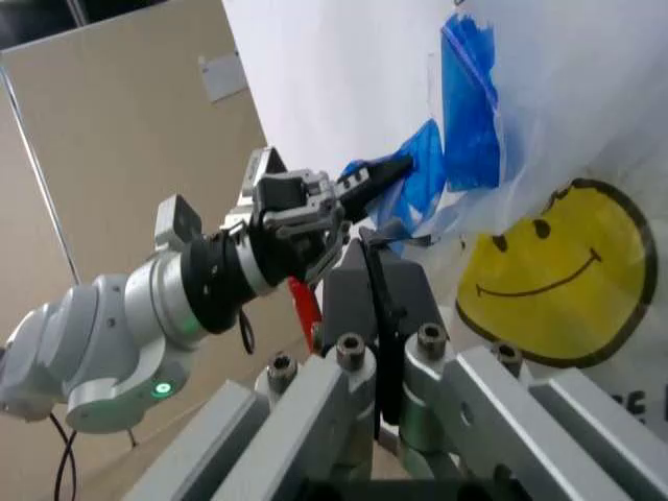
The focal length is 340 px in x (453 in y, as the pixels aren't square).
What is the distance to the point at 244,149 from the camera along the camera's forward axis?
91.08 inches

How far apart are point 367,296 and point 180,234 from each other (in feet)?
0.918

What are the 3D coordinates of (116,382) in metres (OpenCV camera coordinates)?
(-0.196, 0.088, 0.304)

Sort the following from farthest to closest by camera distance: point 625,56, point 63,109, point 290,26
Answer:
point 63,109 → point 290,26 → point 625,56

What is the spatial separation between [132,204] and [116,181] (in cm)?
13.5

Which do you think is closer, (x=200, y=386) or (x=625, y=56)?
(x=625, y=56)

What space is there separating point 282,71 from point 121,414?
66.0 cm

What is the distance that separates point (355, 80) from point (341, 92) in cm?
4.8

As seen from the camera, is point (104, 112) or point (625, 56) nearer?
point (625, 56)

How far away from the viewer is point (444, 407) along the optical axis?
0.085m

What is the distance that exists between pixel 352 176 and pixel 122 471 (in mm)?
2275

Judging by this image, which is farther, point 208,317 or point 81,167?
point 81,167

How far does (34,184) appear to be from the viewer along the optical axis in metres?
1.935

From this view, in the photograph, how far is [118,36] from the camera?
206.6cm

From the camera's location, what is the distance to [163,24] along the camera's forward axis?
2.145 m

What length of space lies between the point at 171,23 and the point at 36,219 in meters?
1.207

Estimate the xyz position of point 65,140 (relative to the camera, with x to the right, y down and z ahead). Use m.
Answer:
(-1.588, -0.507, 1.981)

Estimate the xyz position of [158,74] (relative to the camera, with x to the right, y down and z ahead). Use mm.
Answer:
(-1111, -859, 2136)

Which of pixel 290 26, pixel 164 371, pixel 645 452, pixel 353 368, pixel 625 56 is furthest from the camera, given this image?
pixel 290 26

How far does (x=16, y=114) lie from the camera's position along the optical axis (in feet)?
6.260

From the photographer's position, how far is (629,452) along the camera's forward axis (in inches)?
2.39

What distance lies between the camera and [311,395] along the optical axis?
0.072m

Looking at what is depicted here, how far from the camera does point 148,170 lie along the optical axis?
2.125 metres
